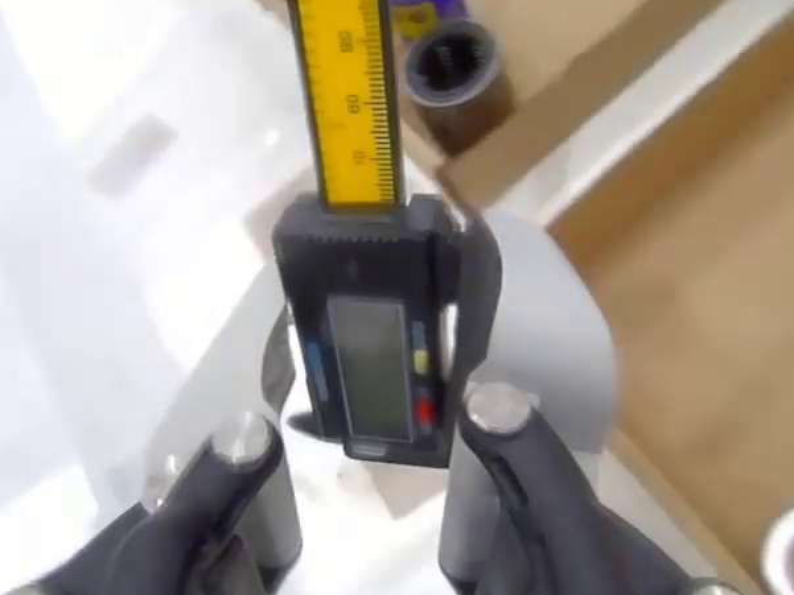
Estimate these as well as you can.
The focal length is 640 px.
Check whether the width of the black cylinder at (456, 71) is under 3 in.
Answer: yes
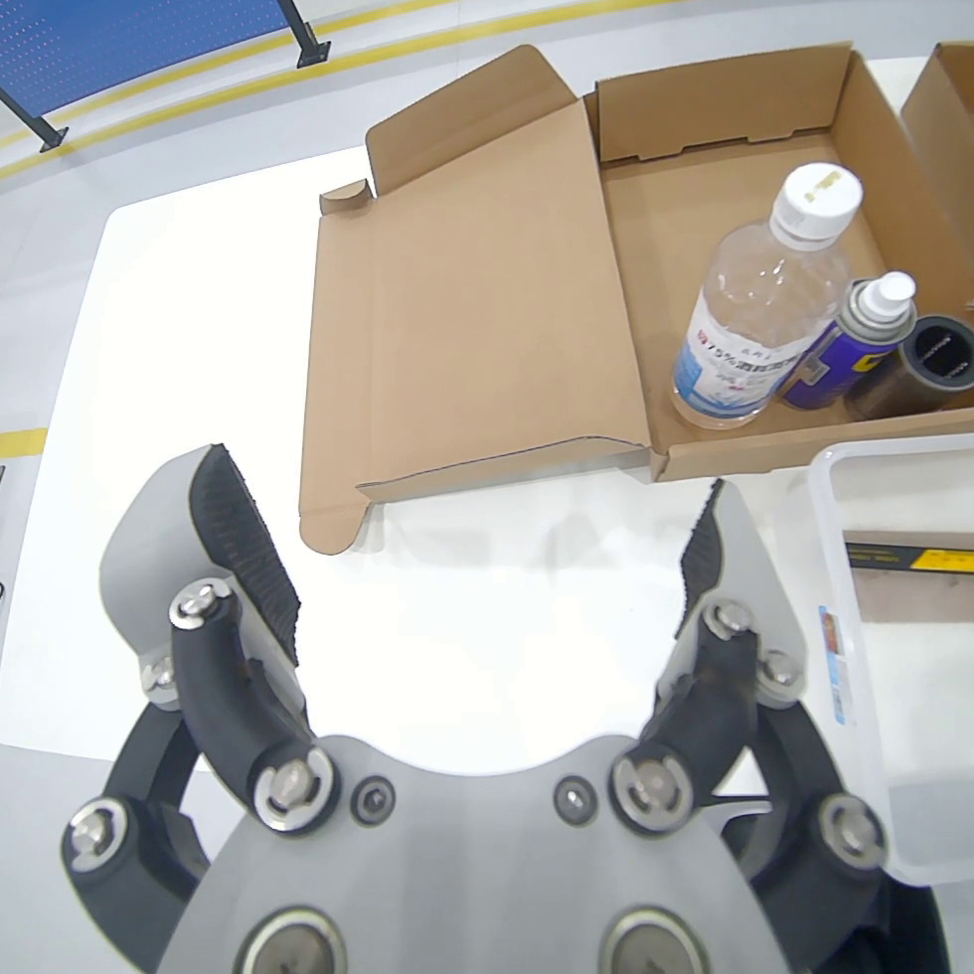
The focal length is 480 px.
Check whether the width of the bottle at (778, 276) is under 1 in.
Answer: no
